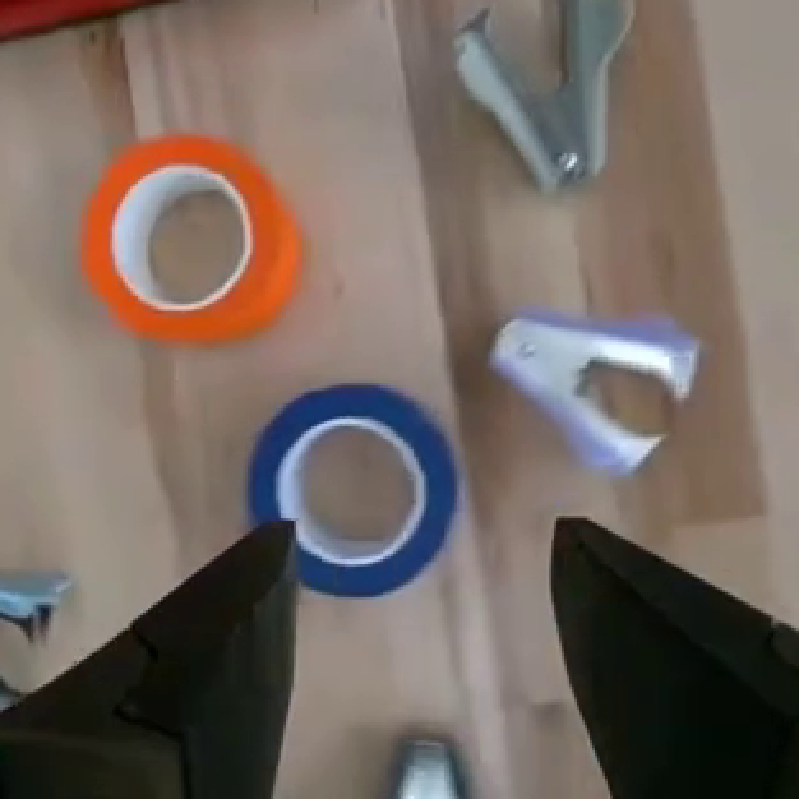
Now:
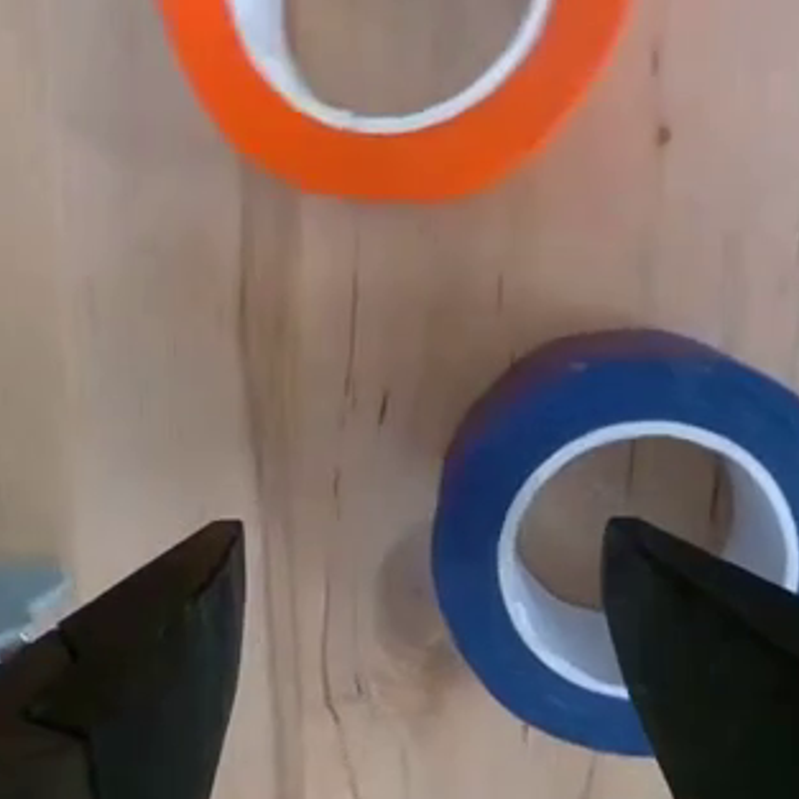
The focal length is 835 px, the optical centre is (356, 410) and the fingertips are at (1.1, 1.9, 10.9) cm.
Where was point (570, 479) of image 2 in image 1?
[309, 456]
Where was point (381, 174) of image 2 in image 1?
[195, 331]
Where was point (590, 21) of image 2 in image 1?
[270, 245]
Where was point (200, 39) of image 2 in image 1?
[105, 280]
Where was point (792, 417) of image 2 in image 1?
[411, 407]
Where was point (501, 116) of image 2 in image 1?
[240, 292]
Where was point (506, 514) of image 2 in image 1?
[278, 478]
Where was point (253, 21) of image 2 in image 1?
[129, 268]
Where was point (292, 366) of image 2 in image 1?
[178, 438]
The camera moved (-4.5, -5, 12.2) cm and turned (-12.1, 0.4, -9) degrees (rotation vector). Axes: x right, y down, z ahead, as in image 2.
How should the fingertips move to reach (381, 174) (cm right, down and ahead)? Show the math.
Match in image 1: (195, 331)
Lens distortion: small
Without the rotation = (195, 331) rotated by (12.1, -0.4, 9) degrees = (211, 121)
Disparity in x = 211 − 381 = -170 px
Pixels from centre = 211 − 356 = -145 px
Depth = (focal length × move right − pixels from centre × move ahead) ÷ disparity = (835 × (-4.5) − (-145) × 12.2) ÷ (-170) = (-3757.5 − (-1769)) ÷ (-170) = -1988.5 ÷ (-170) = 11.7 cm
Right of the camera = (x − centre x) × depth ÷ focal length = (381 − 356) × 11.7 ÷ 835 = 0.4 cm
Down from the camera = (y − centre y) × depth ÷ focal length = (174 − 410) × 11.7 ÷ 835 = -3.3 cm
From the fingertips = (right, down, depth) − fingertips = (0.4, -3.3, 11.7) − (1.1, 1.9, 10.9) = (-0.7, -5.2, 0.8) cm
Would the fingertips close on that exact spot? no
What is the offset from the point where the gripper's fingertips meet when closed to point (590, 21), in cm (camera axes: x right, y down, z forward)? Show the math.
Match in image 1: (270, 245)
Lens distortion: small
Without the rotation = (270, 245) rotated by (12.1, -0.4, 9) degrees = (301, 38)
Disparity in x = 301 − 590 = -289 px
Pixels from centre = 301 − 356 = -55 px
Depth = (focal length × move right − pixels from centre × move ahead) ÷ disparity = (835 × (-4.5) − (-55) × 12.2) ÷ (-289) = (-3757.5 − (-671)) ÷ (-289) = -3086.5 ÷ (-289) = 10.7 cm
Right of the camera = (x − centre x) × depth ÷ focal length = (590 − 356) × 10.7 ÷ 835 = 3.0 cm
Down from the camera = (y − centre y) × depth ÷ focal length = (21 − 410) × 10.7 ÷ 835 = -5.0 cm
From the fingertips = (right, down, depth) − fingertips = (3.0, -5.0, 10.7) − (1.1, 1.9, 10.9) = (1.9, -6.9, -0.2) cm
Would the fingertips close on that exact spot? no
